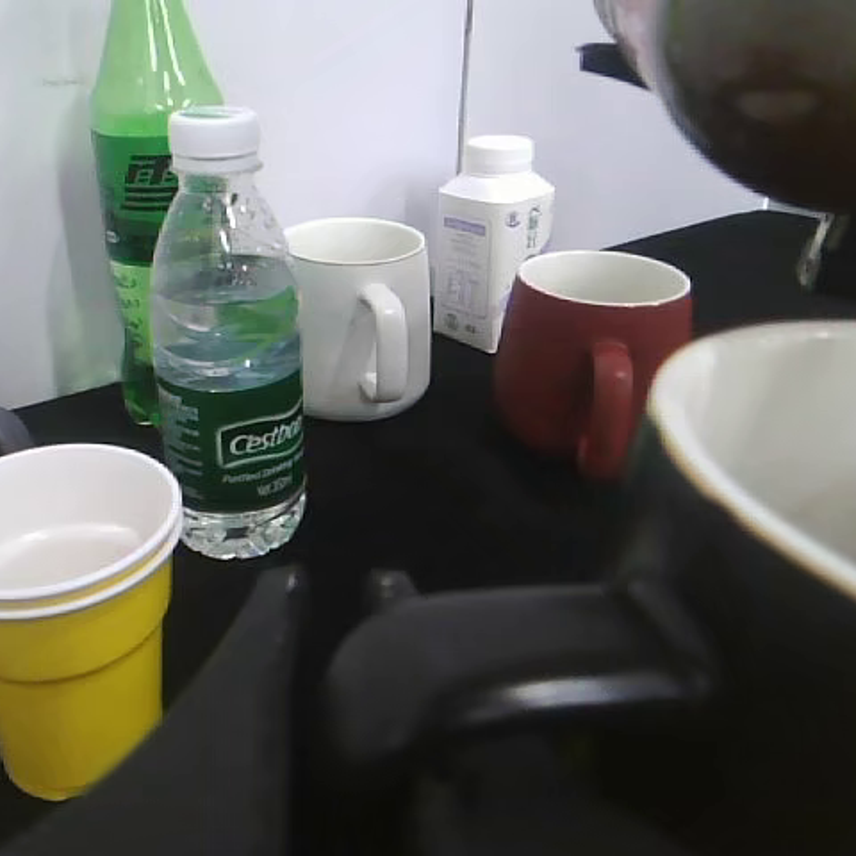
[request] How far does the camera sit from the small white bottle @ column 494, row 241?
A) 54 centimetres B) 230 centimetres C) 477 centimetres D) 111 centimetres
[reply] A) 54 centimetres
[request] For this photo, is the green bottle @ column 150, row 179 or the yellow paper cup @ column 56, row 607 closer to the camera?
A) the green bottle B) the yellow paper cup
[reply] B) the yellow paper cup
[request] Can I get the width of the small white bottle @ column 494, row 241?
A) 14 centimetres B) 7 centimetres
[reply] B) 7 centimetres
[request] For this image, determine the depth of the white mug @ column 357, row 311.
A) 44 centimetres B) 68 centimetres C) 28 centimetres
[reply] A) 44 centimetres
